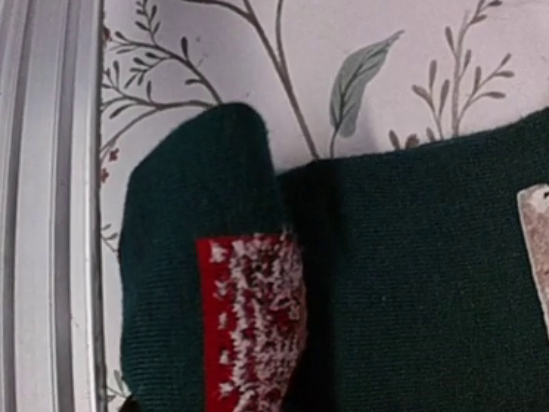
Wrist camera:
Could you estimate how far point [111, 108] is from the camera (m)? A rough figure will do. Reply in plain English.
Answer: Maybe 0.15 m.
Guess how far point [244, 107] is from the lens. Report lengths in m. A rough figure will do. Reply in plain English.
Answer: 0.09 m from the camera.
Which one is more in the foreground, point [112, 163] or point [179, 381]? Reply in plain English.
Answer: Point [179, 381].
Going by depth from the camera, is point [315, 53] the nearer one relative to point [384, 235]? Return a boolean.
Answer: false
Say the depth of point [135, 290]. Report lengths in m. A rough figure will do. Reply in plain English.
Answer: Approximately 0.08 m.
